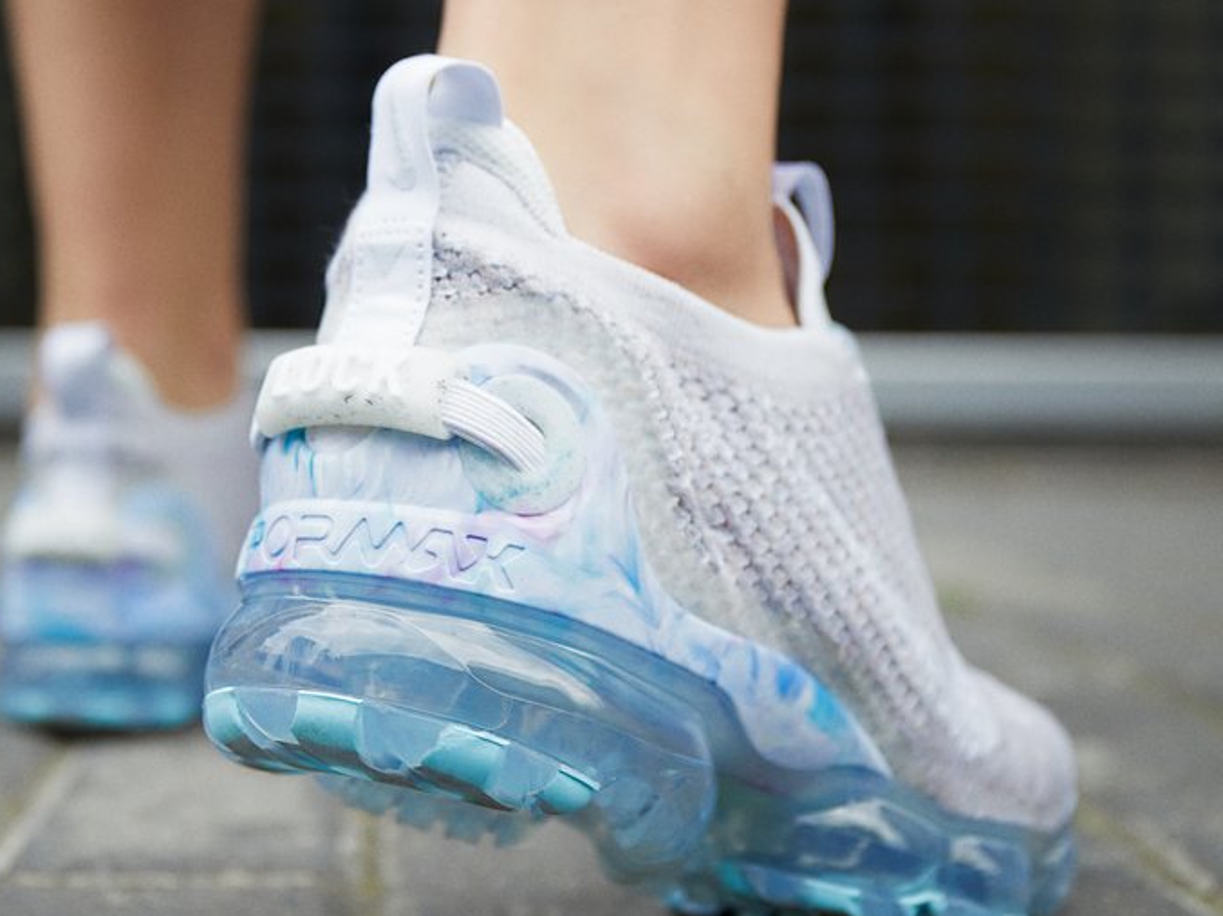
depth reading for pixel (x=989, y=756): 31.1 inches
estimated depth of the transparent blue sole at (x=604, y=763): 27.4 inches
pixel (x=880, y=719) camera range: 30.3 inches
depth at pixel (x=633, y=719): 27.6 inches
